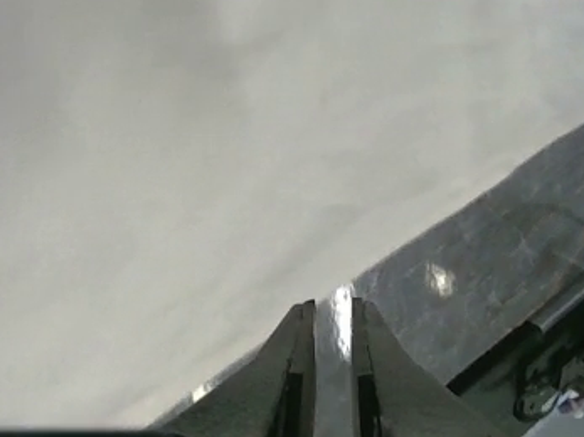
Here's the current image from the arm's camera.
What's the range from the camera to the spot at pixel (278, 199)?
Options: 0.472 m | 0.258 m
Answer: 0.258 m
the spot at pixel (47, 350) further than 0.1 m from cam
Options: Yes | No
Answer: Yes
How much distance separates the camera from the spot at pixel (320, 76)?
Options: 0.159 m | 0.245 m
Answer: 0.245 m
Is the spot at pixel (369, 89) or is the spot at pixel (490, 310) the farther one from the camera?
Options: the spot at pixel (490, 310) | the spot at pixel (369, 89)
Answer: the spot at pixel (490, 310)
